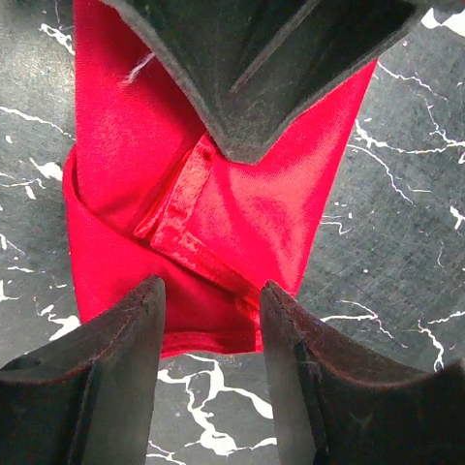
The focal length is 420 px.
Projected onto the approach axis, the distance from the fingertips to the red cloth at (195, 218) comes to 0.9 inches.
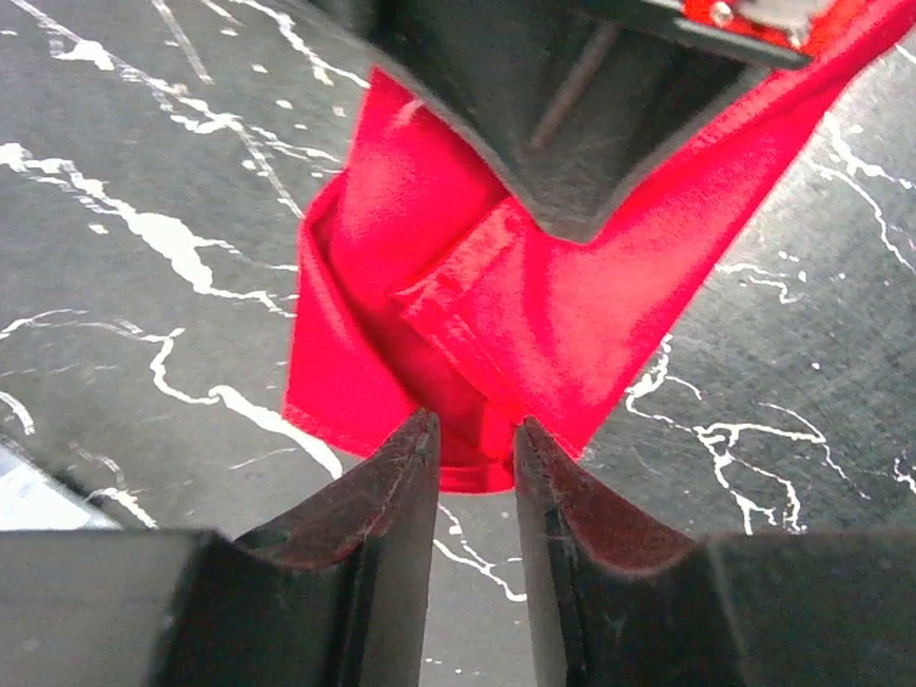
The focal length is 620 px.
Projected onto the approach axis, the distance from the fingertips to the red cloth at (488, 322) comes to 1.2 inches.
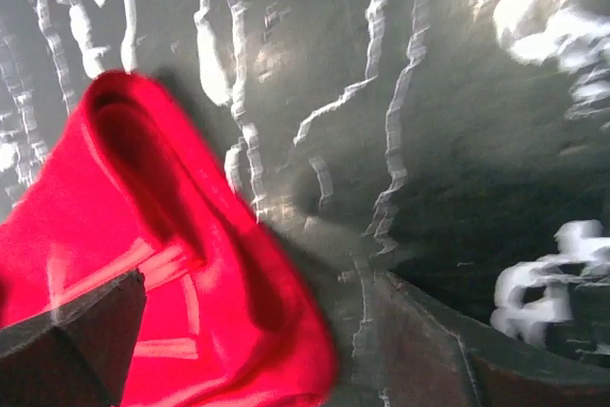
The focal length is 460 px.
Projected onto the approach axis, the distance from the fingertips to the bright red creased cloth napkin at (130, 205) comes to 1.3 inches.
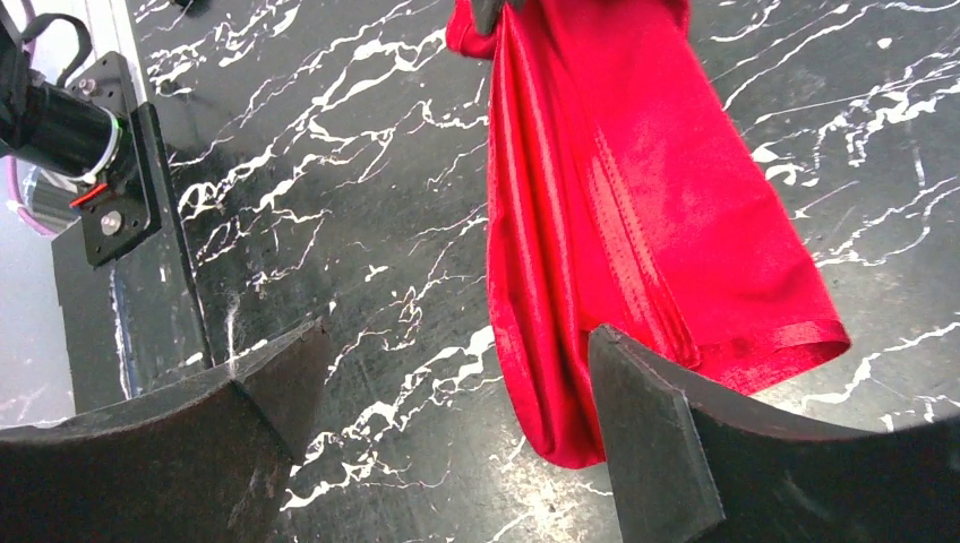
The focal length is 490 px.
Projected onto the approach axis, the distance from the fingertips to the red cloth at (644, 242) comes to 3.1 inches.
